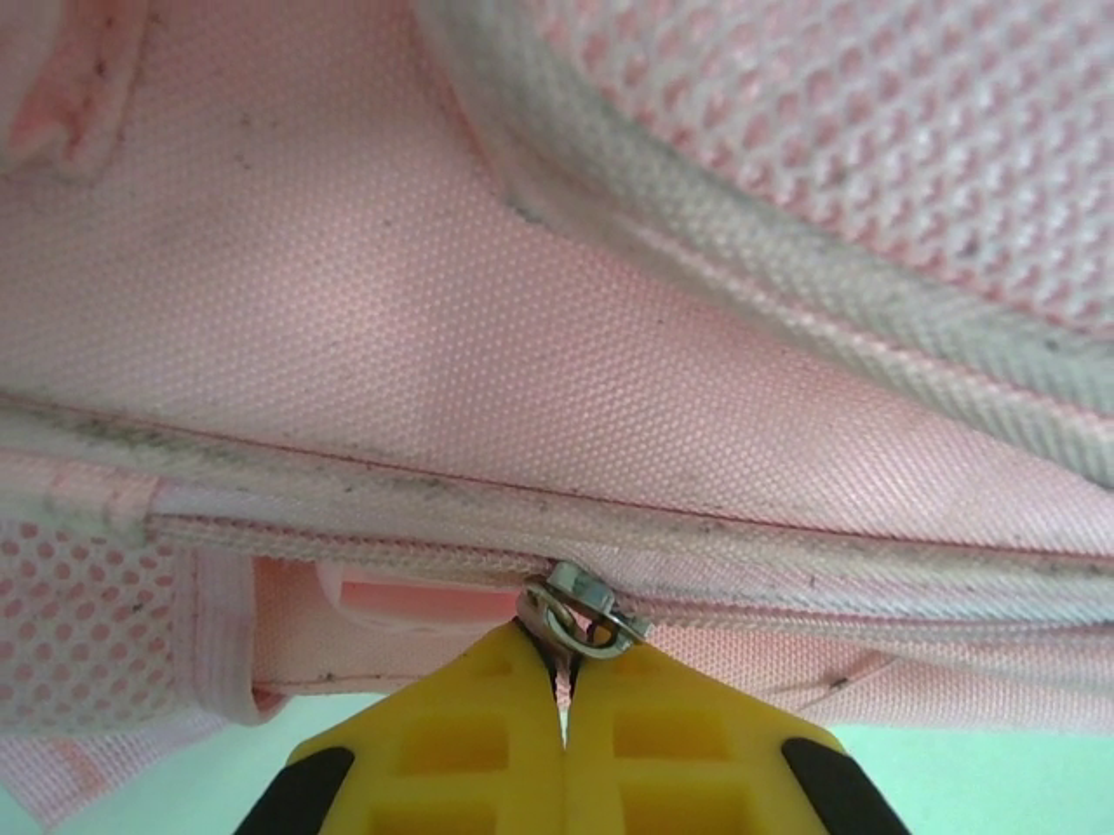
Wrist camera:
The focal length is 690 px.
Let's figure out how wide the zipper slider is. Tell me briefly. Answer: About 0.5 in.
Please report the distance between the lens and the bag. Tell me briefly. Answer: The camera is 2.5 in from the bag.
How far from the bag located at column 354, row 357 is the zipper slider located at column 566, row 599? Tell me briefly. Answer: roughly 1.4 in
